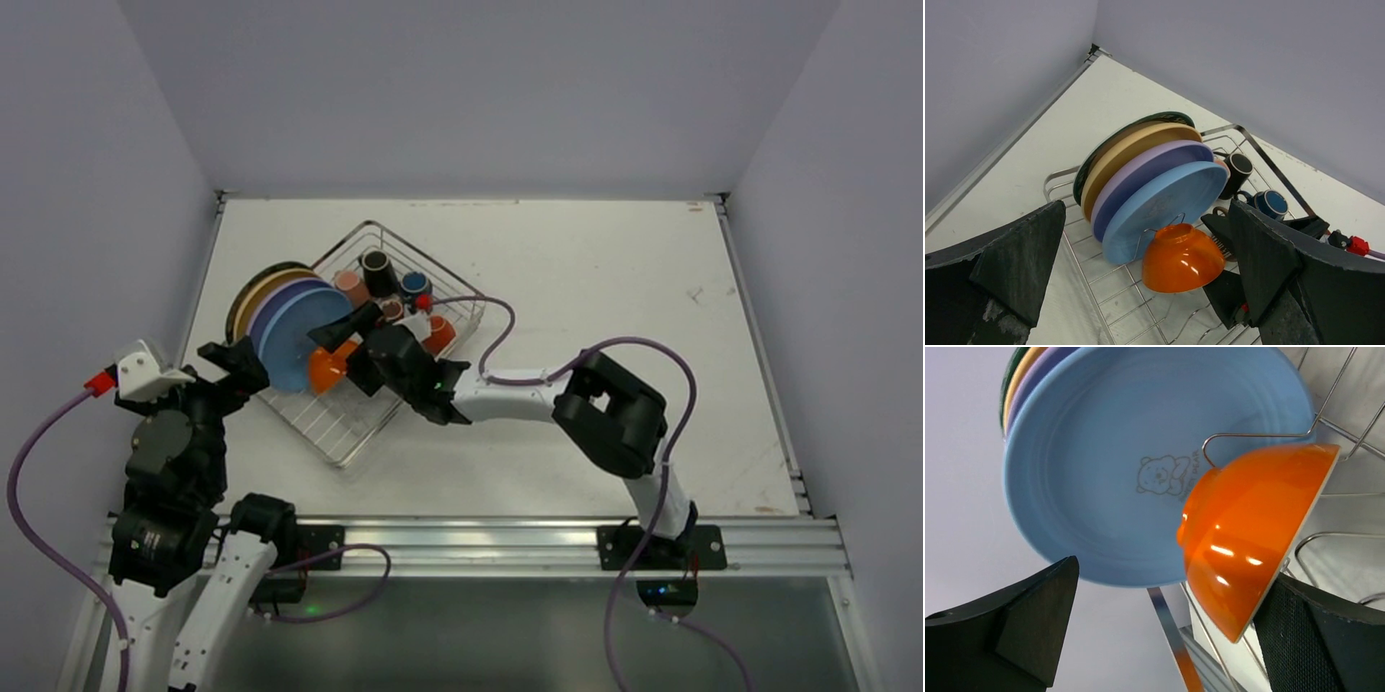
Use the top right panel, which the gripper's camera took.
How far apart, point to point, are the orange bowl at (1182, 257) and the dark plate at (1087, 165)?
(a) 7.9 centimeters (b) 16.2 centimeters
b
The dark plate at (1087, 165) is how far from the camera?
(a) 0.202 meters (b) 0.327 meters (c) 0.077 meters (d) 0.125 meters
b
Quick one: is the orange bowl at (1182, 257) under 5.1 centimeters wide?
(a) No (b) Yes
a
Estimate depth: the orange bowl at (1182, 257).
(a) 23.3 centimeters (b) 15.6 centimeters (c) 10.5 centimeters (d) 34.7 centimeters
d
